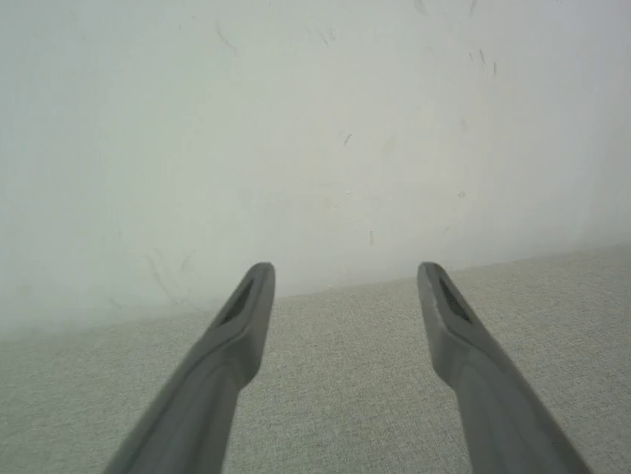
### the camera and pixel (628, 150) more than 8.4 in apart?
Yes

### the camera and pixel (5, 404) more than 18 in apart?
No

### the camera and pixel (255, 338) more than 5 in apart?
No

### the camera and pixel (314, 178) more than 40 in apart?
No

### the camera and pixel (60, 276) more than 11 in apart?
Yes

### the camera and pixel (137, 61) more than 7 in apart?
Yes

